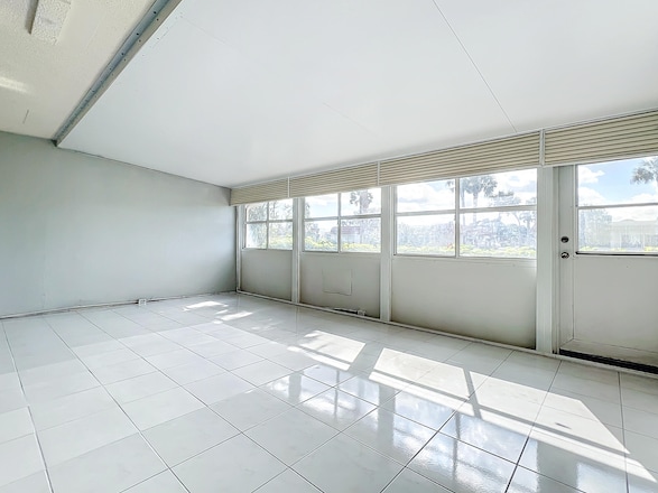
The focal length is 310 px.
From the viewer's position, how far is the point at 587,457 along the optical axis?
1.80m

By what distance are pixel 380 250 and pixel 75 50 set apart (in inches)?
163

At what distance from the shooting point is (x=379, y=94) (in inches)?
112

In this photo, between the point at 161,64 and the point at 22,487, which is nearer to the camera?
the point at 22,487

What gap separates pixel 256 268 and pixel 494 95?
18.4 ft

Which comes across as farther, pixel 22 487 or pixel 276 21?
pixel 276 21

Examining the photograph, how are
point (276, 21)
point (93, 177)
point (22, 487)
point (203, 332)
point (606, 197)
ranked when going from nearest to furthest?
1. point (22, 487)
2. point (276, 21)
3. point (606, 197)
4. point (203, 332)
5. point (93, 177)

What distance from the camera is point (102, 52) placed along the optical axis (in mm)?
2480

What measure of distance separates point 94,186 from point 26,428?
447 cm

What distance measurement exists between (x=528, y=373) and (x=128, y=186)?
657 cm

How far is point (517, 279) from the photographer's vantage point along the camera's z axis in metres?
3.75

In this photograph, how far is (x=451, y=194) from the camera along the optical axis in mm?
4331

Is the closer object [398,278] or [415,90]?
[415,90]

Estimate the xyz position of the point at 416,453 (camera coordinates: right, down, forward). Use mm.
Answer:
(504, 1197, 1788)

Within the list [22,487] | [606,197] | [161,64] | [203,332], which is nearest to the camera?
[22,487]

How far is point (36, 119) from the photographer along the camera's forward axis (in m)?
3.86

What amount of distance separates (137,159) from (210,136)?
2190mm

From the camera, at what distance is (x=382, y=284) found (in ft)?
15.9

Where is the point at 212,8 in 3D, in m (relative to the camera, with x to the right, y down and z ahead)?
(-0.71, -1.44, 1.88)

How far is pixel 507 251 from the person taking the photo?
3867 millimetres

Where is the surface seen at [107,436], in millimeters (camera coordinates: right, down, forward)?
(-1351, 1157, 1837)

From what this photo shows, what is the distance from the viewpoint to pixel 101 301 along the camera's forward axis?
17.3ft

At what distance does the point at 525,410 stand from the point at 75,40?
4358 mm
